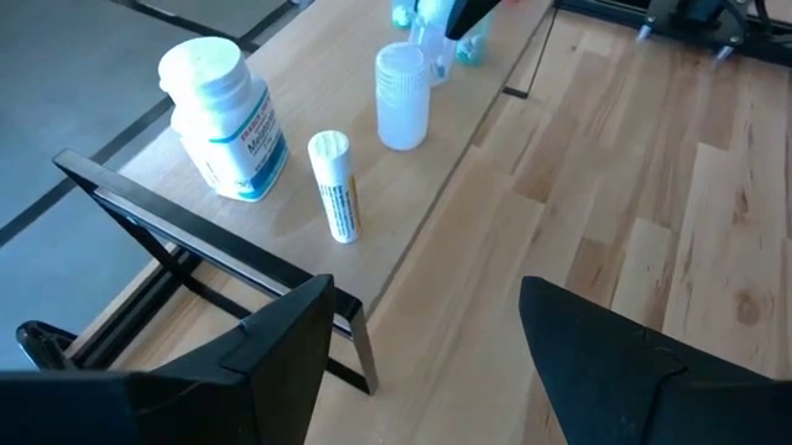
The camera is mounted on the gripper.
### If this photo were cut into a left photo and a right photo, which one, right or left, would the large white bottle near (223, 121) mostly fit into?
Left

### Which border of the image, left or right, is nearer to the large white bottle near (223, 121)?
Left

